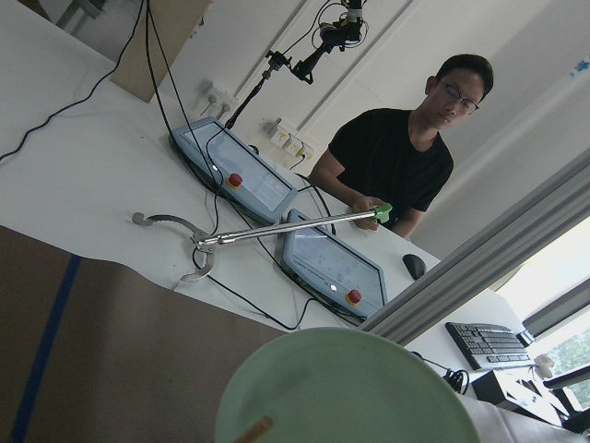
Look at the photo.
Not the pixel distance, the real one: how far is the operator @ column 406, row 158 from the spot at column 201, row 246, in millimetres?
approx. 1007 millimetres
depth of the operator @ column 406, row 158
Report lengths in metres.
approx. 1.555 metres
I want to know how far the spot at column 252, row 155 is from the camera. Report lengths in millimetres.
approx. 1111 millimetres
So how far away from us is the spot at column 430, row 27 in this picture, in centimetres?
approx. 231.0 centimetres
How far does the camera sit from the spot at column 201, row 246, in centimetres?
approx. 77.6 centimetres
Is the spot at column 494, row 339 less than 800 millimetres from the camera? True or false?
false
